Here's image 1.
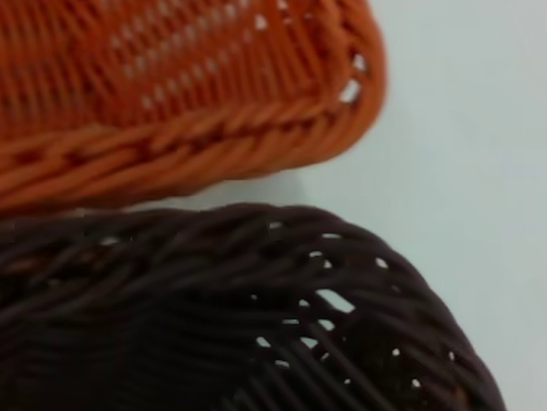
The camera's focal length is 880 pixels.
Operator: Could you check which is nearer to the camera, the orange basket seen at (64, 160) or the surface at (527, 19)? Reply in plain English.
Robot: The orange basket seen at (64, 160) is closer.
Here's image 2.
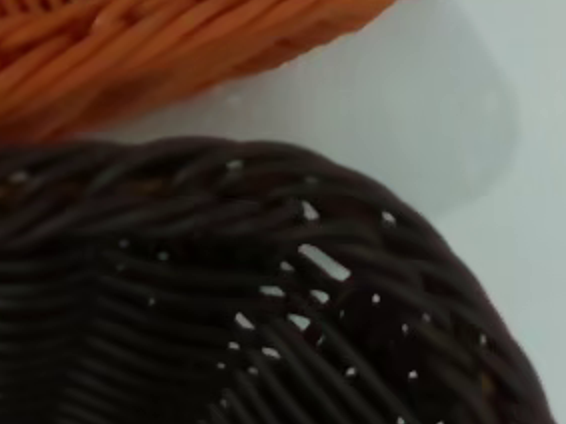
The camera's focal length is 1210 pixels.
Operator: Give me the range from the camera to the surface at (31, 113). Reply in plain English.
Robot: It's roughly 190 mm from the lens.
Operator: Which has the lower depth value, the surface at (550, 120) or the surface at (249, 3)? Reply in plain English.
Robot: That's the surface at (249, 3).
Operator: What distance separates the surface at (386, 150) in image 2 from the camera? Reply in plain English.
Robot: 315 mm, roughly.
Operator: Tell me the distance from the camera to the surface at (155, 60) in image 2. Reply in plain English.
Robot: The depth is 197 mm.
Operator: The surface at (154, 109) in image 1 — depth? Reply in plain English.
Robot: 254 mm.
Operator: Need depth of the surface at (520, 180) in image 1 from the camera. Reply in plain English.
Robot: 368 mm, roughly.
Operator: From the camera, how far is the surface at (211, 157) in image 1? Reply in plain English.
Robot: Looks like 179 mm.
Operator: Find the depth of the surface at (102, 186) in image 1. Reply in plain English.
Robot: About 166 mm from the camera.
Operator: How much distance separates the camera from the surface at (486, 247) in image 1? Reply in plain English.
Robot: It's roughly 343 mm from the lens.
